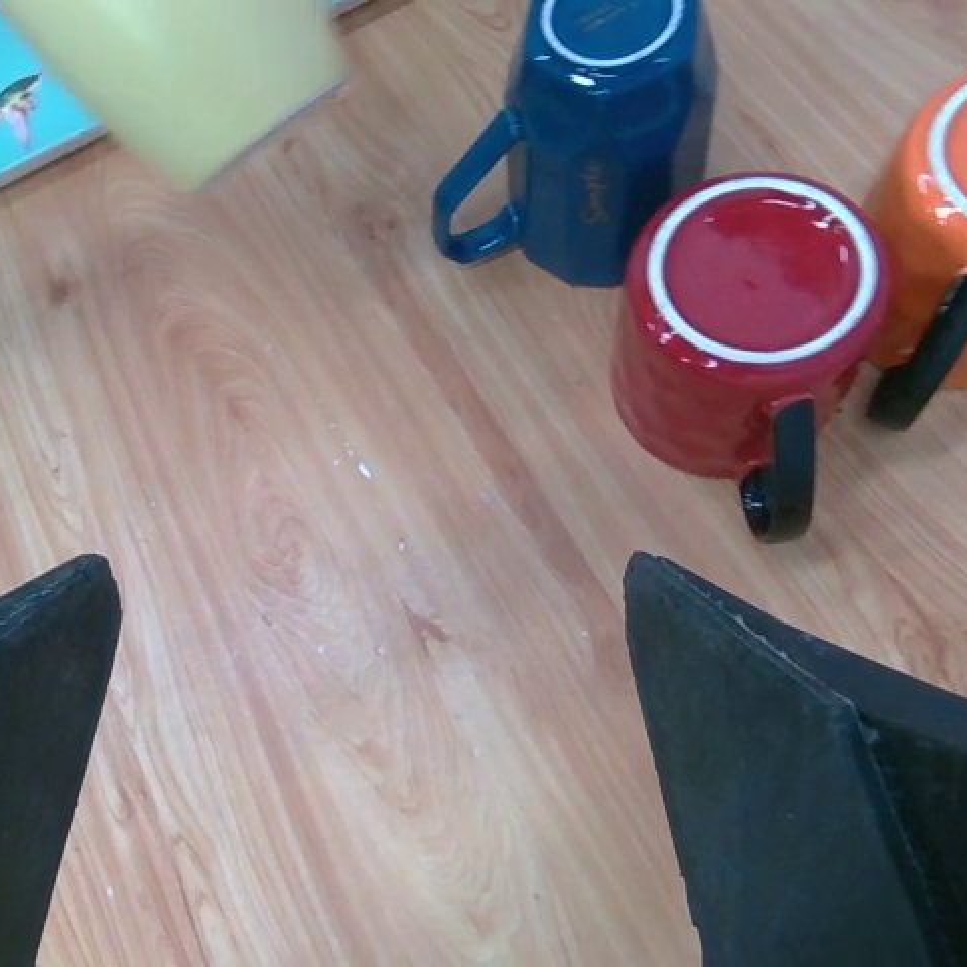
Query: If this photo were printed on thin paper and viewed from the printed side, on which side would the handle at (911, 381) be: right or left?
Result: Right.
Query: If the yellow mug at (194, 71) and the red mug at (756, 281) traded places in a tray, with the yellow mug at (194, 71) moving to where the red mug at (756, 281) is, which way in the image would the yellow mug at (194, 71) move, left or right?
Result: Right.
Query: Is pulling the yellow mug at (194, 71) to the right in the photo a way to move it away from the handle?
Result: No.
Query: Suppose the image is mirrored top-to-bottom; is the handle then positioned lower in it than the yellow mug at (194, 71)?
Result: No.
